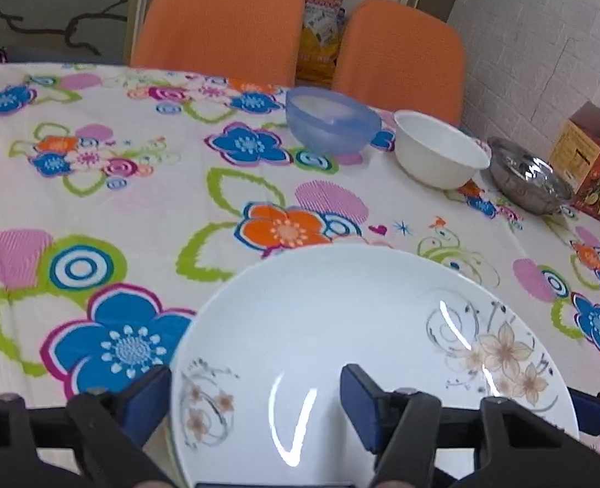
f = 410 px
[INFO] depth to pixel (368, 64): 94.1 centimetres
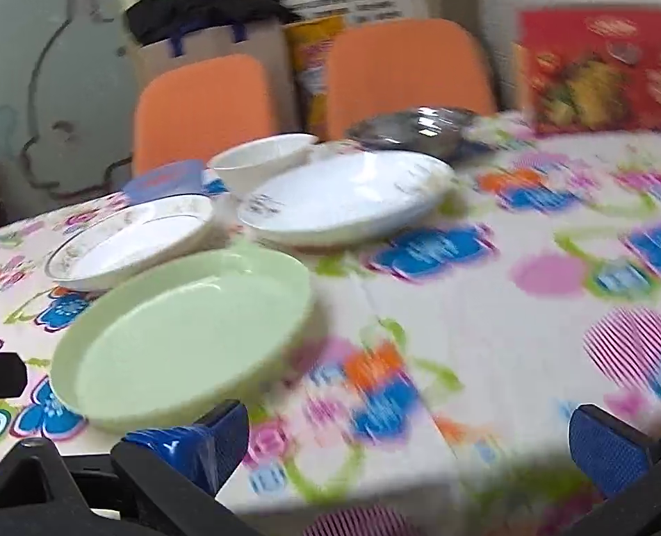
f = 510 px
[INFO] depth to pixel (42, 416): 28.5 centimetres
